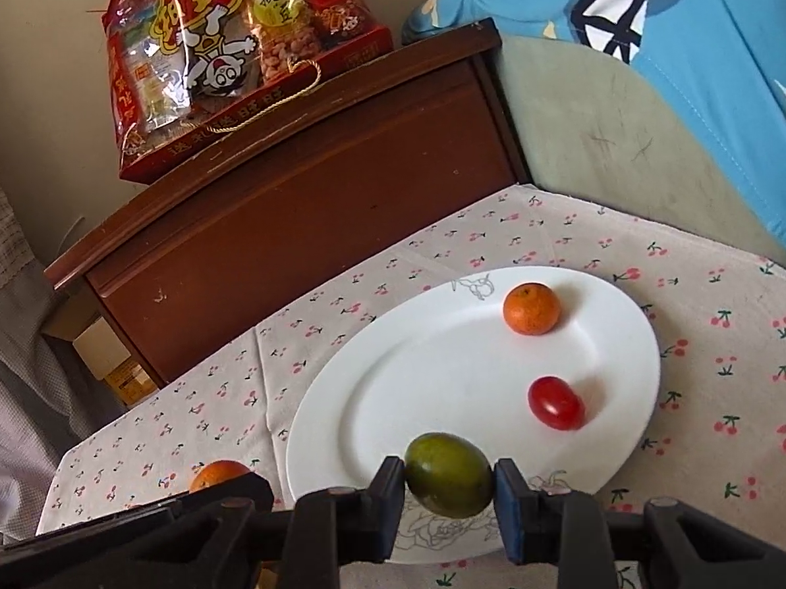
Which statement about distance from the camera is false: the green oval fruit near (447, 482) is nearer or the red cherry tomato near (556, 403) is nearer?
the red cherry tomato is nearer

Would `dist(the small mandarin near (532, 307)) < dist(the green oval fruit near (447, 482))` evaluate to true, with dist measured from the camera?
no

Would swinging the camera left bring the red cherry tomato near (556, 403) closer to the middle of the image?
no

